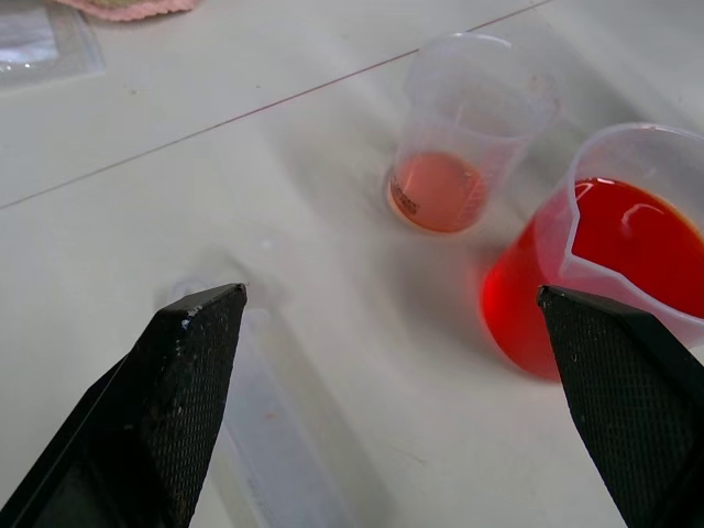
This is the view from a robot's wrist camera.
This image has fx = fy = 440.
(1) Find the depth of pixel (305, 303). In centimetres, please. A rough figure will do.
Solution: ~24 centimetres
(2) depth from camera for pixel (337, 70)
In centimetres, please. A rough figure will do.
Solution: ~34 centimetres
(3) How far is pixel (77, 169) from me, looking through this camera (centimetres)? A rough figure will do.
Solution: ~28 centimetres
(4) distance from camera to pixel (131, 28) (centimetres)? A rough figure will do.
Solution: ~35 centimetres
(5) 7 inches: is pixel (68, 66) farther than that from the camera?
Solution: yes
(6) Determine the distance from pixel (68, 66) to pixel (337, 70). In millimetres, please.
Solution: ~203 millimetres
